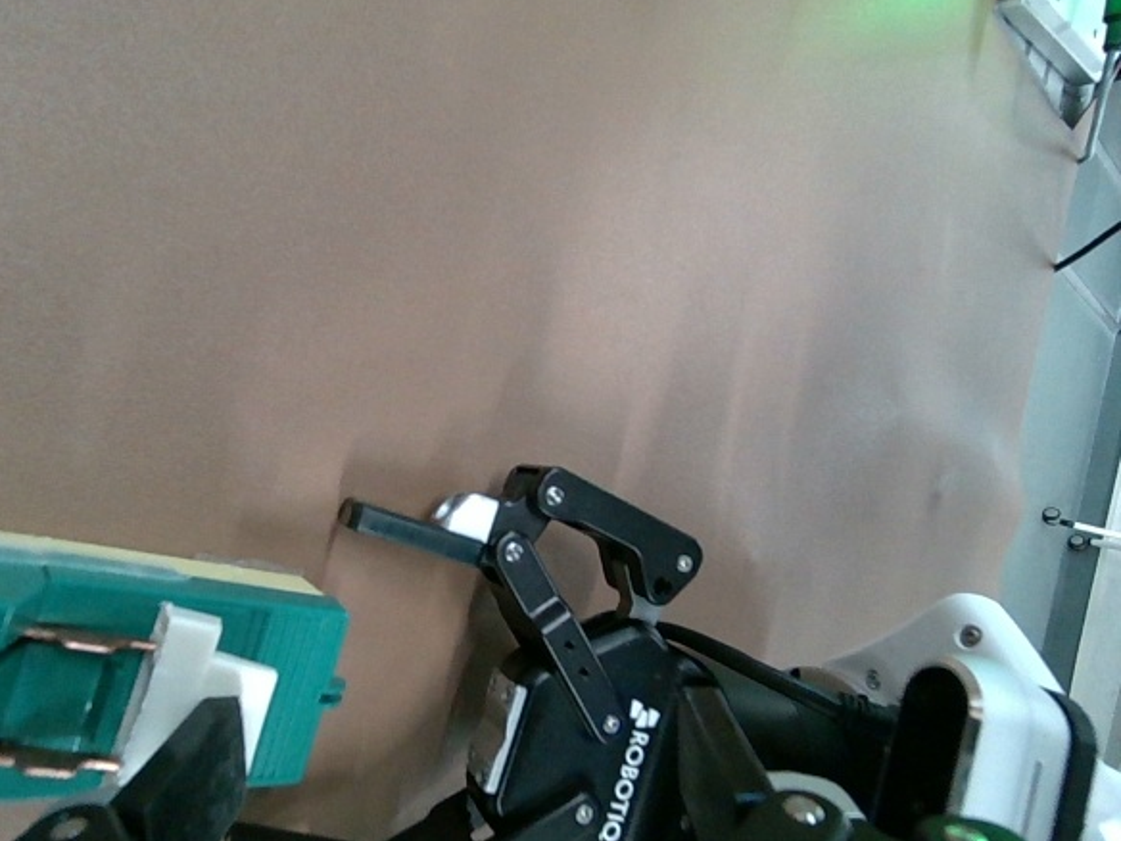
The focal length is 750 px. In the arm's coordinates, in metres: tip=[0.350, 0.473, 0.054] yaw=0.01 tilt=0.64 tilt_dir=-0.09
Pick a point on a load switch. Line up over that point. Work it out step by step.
Load switch: pixel (87, 671)
Going straight down, the gripper lands at: (337, 608)
Gap right in the image ≈ -0.069 m
Gap up in the image ≈ 0.019 m (measured in the arm's xy plane; from this camera angle, the point appears below the landing spot)
Image right, in the arm's axes = (cos(yaw), sin(yaw)) = (cos(0.01), sin(0.01)) = (1.000, 0.010)
Image up, in the arm's axes = (-sin(yaw), cos(yaw)) = (-0.010, 1.000)
Move = gap right × image right + gap up × image up = -0.069 × (1.000, 0.010) + 0.019 × (-0.010, 1.000) = (-0.069, 0.018) m
Target = tip + move = (0.350, 0.473) + (-0.069, 0.018) = (0.281, 0.491) m
Length of the move = √((-0.069)² + 0.018²) = 0.071 m
Already lined up (within 0.02 m)? 0.071 ≥ 0.02, so no
